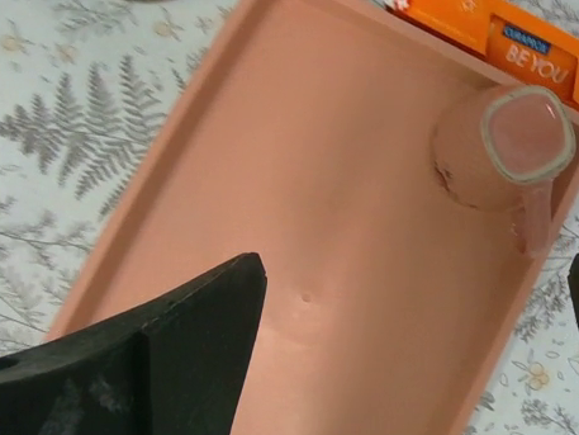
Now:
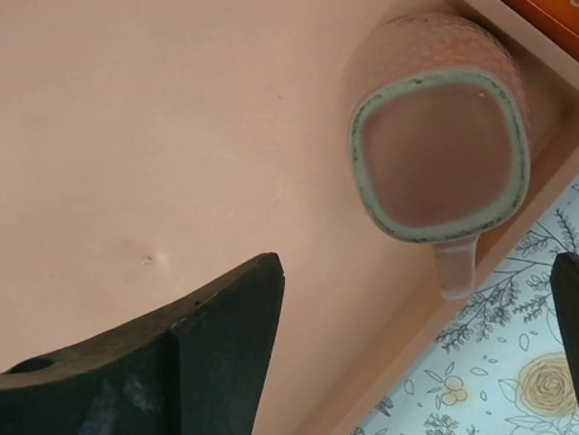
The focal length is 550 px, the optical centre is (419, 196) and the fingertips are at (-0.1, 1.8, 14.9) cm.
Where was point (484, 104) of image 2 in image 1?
[543, 102]
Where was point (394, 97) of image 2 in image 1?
[500, 105]
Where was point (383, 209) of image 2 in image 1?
[504, 166]
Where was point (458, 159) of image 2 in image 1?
[536, 133]
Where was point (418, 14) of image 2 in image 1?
[470, 97]
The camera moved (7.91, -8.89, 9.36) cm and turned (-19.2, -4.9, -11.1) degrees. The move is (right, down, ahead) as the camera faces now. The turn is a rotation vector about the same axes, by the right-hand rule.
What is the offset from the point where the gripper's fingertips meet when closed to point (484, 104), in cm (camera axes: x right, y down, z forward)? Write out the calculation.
Match in image 1: (543, 102)
Lens distortion: small
Without the rotation = (543, 102) rotated by (19.2, 4.9, 11.1) degrees = (650, -76)
Disparity in y = -76 - 104 = -180 px
Pixels from centre = -76 - 196 = -272 px
Depth = (focal length * move down - pixels from centre * move ahead) / disparity = (550 * (-8.89) - (-272) * 9.36) / (-180) = (-4889.5 - (-2545.92)) / (-180) = -2343.58 / (-180) = 13.0 cm
Right of the camera = (x - centre x) * depth / focal length = (484 - 419) * 13.0 / 550 = 1.5 cm
Down from the camera = (y - centre y) * depth / focal length = (104 - 196) * 13.0 / 550 = -2.2 cm
From the fingertips = (right, down, depth) - fingertips = (1.5, -2.2, 13.0) - (-0.1, 1.8, 14.9) = (1.6, -4.0, -1.9) cm
If I closed now, would that point be between the fingertips? no
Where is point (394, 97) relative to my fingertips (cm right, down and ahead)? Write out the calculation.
Match in image 1: (500, 105)
Lens distortion: small
Without the rotation = (500, 105) rotated by (19.2, 4.9, 11.1) degrees = (600, -81)
Disparity in x = 600 - 394 = 206 px
Pixels from centre = 600 - 419 = 181 px
Depth = (focal length * move right - pixels from centre * move ahead) / disparity = (550 * 7.91 - 181 * 9.36) / 206 = (4350.5 - 1694.16) / 206 = 2656.34 / 206 = 12.9 cm
Right of the camera = (x - centre x) * depth / focal length = (394 - 419) * 12.9 / 550 = -0.6 cm
Down from the camera = (y - centre y) * depth / focal length = (97 - 196) * 12.9 / 550 = -2.3 cm
From the fingertips = (right, down, depth) - fingertips = (-0.6, -2.3, 12.9) - (-0.1, 1.8, 14.9) = (-0.5, -4.1, -2.0) cm
If I closed now, would that point be between the fingertips? no
